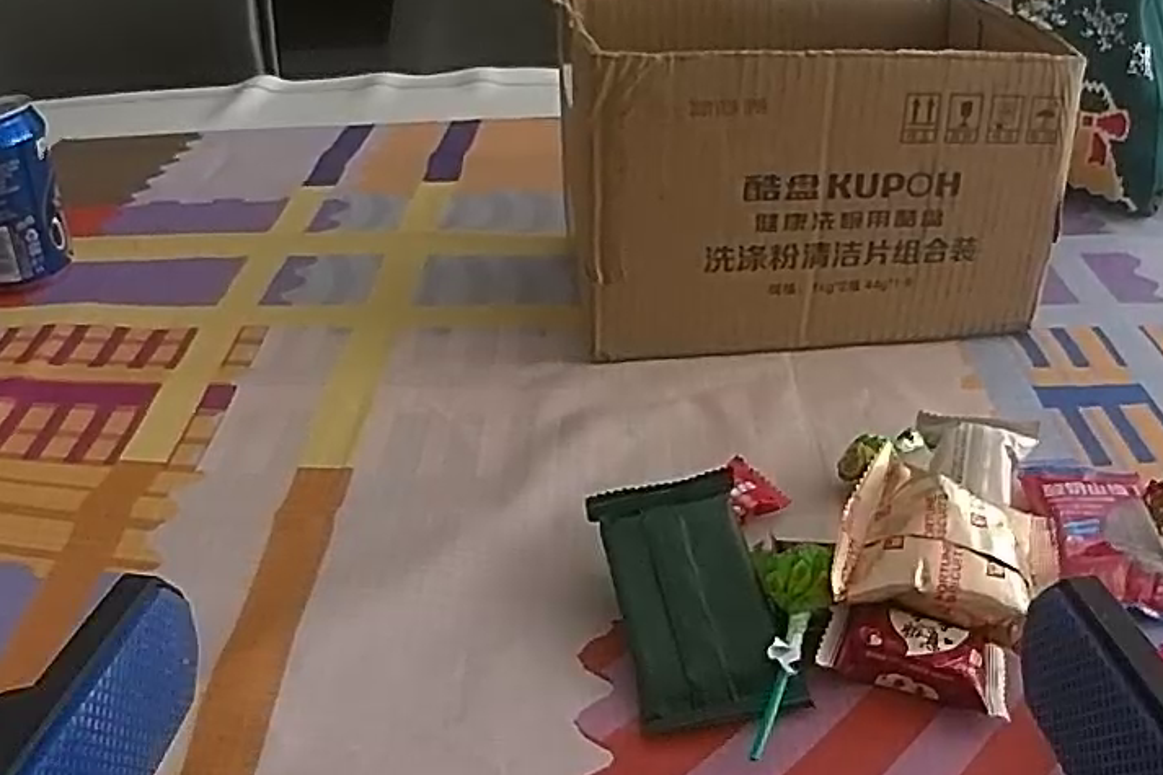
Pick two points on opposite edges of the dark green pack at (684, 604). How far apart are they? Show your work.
Physical span ≈ 4.7 cm
Edge pixels: (620, 621), (761, 585)
Span in pixels = √((761 − 620)² + (621 − 585)²) = 146 px
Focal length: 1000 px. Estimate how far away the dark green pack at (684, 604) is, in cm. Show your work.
Depth = focal length × physical span ÷ span in pixels = 1000 × 4.7 ÷ 146 = 32.2 cm
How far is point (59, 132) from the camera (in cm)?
81.8
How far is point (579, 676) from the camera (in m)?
0.304
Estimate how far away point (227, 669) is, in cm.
29.9
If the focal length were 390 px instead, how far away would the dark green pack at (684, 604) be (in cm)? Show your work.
Depth = focal length × physical span ÷ span in pixels = 390 × 4.7 ÷ 146 = 12.6 cm
